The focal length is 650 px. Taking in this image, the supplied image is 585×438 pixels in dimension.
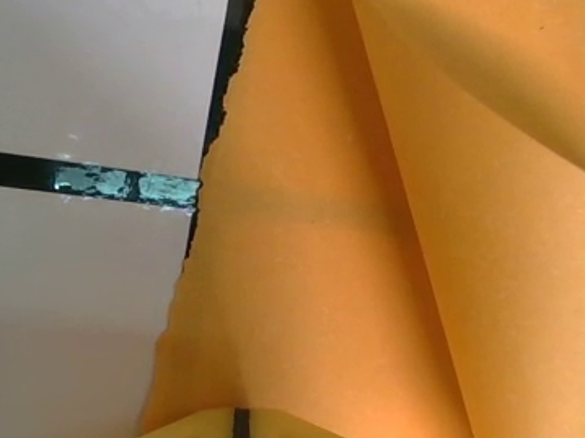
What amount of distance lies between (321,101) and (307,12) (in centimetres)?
1.2

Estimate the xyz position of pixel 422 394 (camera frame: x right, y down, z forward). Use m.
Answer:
(0.021, 0.029, 0.107)

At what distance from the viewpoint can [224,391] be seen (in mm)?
91

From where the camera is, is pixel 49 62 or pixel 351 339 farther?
pixel 351 339

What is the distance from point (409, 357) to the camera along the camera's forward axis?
104 mm

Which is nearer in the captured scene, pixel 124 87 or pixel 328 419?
pixel 124 87

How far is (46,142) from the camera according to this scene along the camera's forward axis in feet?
0.248

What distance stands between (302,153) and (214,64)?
1.7cm

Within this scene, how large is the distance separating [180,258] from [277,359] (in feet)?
0.069

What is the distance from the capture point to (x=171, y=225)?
85 millimetres

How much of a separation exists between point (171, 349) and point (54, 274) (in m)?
0.020

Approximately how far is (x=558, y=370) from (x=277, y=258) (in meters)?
0.046

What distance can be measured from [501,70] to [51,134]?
69 mm

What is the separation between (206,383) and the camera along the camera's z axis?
9.0 cm

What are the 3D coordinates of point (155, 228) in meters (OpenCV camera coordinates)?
(-0.018, 0.001, 0.084)

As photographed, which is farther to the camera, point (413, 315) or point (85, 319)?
point (413, 315)

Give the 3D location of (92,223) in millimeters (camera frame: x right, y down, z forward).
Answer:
(-26, 1, 80)

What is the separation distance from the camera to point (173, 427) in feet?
0.271

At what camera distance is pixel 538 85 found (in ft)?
0.357

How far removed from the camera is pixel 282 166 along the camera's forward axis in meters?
0.089

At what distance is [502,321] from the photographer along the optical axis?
0.317ft
